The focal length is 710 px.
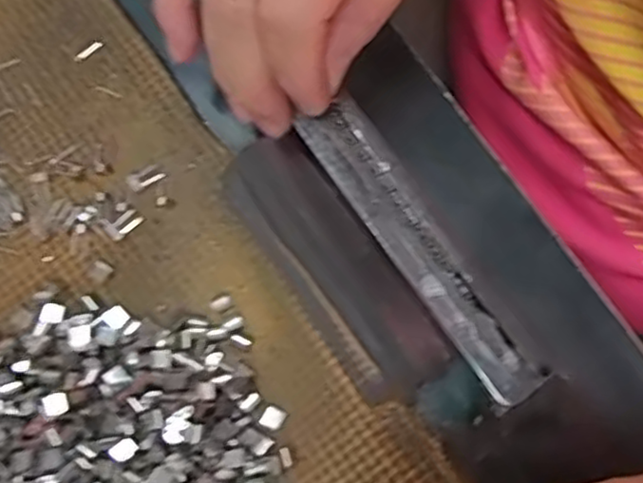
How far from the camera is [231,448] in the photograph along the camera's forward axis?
0.800 feet

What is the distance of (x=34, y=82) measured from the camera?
0.929ft

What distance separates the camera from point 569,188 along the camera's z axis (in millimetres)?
336

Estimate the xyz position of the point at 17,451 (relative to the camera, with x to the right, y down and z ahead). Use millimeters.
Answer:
(-104, 71, 247)

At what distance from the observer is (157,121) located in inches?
10.78

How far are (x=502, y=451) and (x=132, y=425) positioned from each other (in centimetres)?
12.9

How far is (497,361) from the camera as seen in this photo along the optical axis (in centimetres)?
22.2

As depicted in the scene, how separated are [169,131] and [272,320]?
0.272ft

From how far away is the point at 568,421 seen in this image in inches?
9.72

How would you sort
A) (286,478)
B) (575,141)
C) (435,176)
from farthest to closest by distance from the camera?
(575,141) → (435,176) → (286,478)

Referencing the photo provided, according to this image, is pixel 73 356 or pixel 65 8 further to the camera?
pixel 65 8

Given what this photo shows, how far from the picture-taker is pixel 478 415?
251mm

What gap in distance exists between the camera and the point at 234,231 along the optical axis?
26.4 centimetres

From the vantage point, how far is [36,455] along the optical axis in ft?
0.81

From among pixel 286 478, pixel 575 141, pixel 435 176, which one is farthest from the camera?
pixel 575 141

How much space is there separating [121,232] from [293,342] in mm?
76

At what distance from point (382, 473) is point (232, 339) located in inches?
2.74

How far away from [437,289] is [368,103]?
0.284 ft

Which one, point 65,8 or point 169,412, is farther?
point 65,8

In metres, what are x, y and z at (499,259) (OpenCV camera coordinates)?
(0.064, 0.006, 0.254)

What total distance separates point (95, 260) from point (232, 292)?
53 millimetres

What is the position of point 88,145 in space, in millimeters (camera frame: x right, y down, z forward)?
(-89, -36, 275)

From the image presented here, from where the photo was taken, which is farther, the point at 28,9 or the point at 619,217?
the point at 619,217
